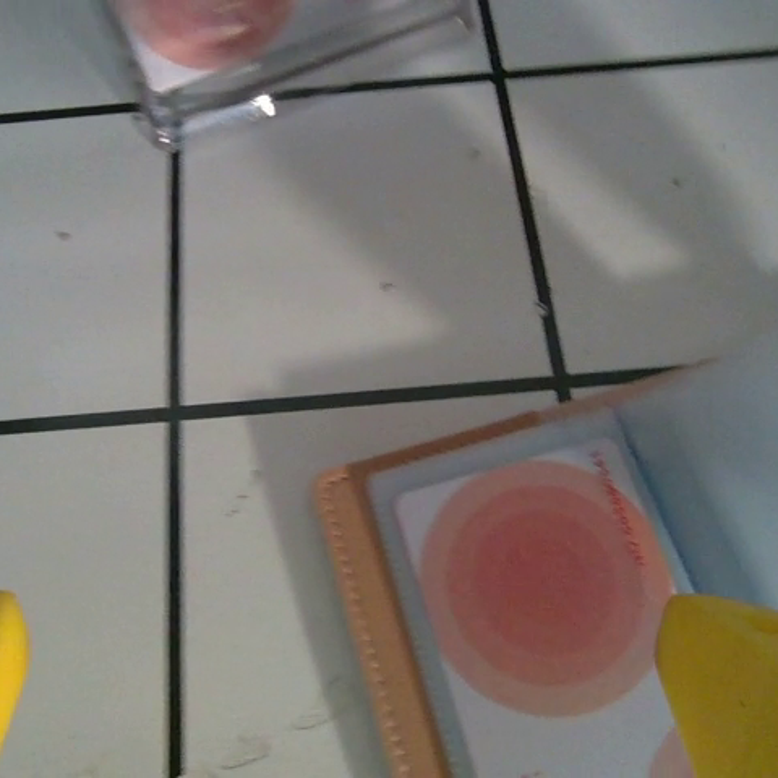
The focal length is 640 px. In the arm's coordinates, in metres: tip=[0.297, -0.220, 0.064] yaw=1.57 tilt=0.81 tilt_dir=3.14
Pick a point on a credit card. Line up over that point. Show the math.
Credit card: pixel (537, 584)
Going straight down, the gripper lands at: (336, 624)
Gap right in the picture ~ 0.044 m
Gap up in the picture ~ 0.008 m
Picture right, in the arm's axes = (cos(yaw), sin(yaw)) = (cos(1.57), sin(1.57)) = (0.001, 1.000)
Picture up, in the arm's axes = (-sin(yaw), cos(yaw)) = (-1.000, 0.001)
Move = gap right * picture right + gap up * picture up = 0.044 * (0.001, 1.000) + 0.008 * (-1.000, 0.001) = (-0.008, 0.044) m
Goal = tip + move = (0.297, -0.220) + (-0.008, 0.044) = (0.289, -0.176) m
Length of the move = sqrt((-0.008)**2 + 0.044**2) = 0.045 m
Lined up before the move (within 0.02 m)? 0.045 >= 0.02, so no
